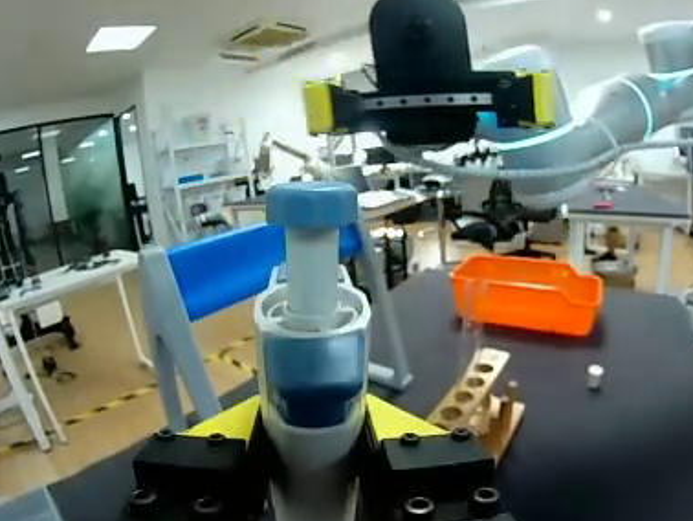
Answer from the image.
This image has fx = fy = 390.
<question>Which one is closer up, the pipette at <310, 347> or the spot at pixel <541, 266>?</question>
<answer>pipette at <310, 347></answer>
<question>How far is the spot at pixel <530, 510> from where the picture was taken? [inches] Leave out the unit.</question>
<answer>11.6</answer>
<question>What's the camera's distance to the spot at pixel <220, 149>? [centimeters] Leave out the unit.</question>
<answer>505.3</answer>
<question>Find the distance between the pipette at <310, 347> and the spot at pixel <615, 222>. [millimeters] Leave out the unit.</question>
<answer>1954</answer>
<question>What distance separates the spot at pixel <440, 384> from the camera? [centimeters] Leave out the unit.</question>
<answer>53.5</answer>
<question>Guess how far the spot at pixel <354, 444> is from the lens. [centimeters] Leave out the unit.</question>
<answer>11.6</answer>
